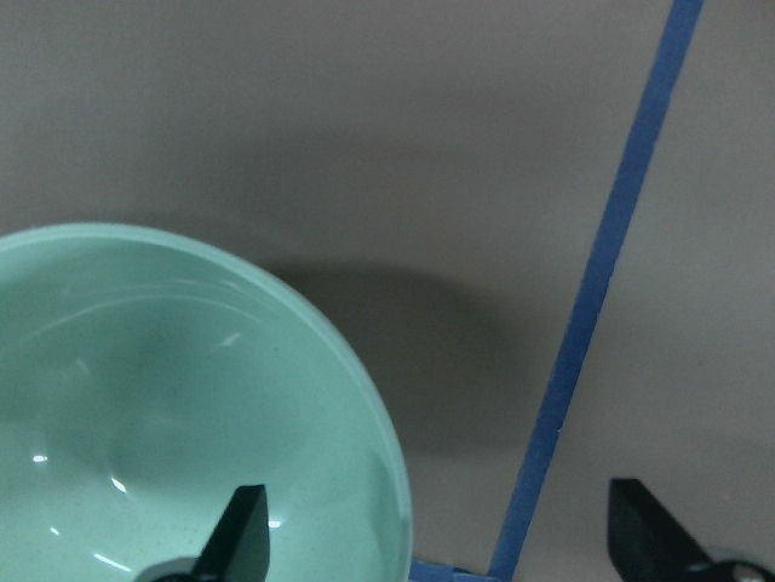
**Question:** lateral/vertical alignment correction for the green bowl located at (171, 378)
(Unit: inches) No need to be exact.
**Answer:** left 3 in / up 1 in

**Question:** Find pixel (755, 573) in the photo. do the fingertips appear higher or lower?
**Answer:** higher

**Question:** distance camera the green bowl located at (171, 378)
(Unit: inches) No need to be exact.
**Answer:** 8 in

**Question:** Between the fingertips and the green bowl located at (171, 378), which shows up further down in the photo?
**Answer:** the fingertips

